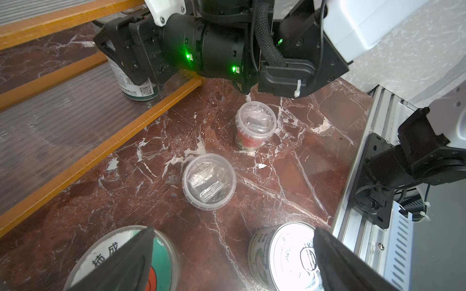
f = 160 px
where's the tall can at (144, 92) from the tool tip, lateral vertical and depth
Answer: left 15.6cm, up 3.4cm, forward 23.7cm
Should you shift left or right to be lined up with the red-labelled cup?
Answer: right
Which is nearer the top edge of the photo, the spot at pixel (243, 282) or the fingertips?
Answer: the fingertips
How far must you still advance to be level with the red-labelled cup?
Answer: about 20.1cm
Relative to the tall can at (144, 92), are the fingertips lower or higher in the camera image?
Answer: lower
